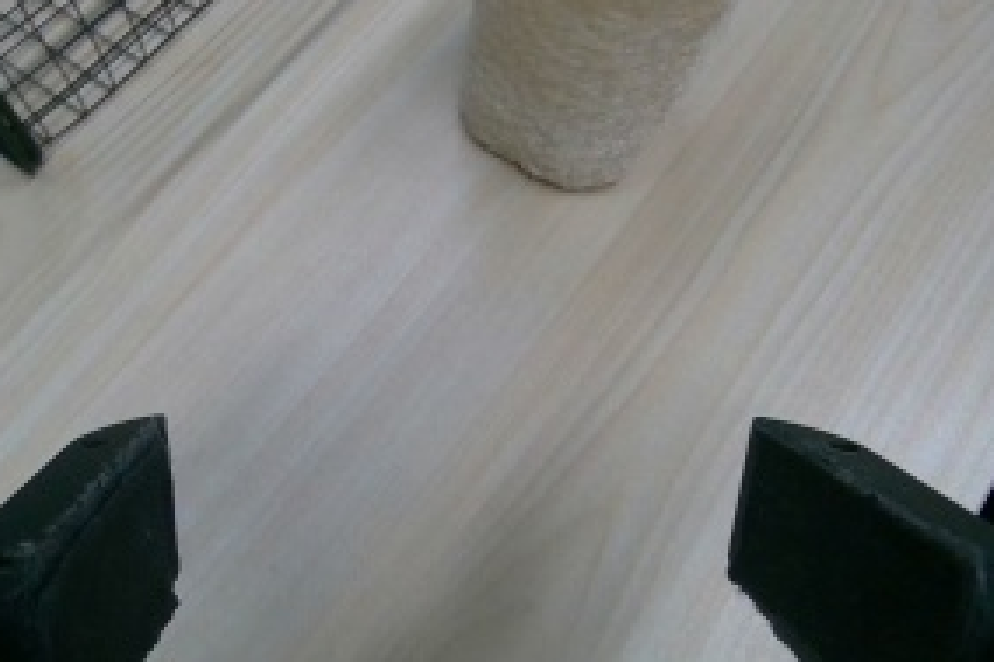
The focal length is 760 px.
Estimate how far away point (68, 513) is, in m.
0.073
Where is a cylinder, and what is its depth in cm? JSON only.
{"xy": [582, 78], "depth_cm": 17.6}
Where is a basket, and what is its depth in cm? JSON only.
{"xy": [5, 50], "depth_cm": 24.2}
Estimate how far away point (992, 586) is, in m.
0.063
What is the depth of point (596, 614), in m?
0.172
